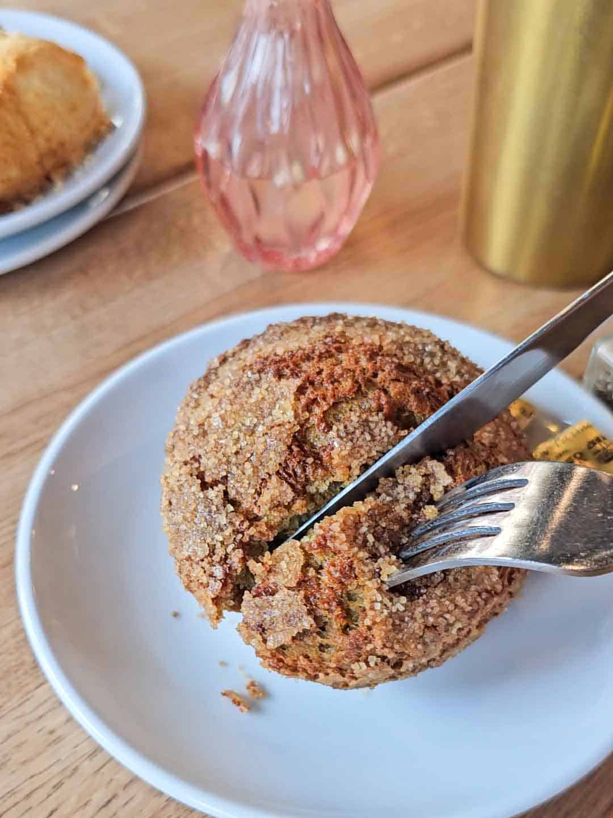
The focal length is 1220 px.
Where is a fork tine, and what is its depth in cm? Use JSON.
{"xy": [442, 546], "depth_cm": 27.4}
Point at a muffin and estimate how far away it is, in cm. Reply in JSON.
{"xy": [295, 468], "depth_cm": 29.2}
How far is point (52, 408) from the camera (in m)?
0.376
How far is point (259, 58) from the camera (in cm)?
37.9
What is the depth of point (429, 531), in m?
0.280
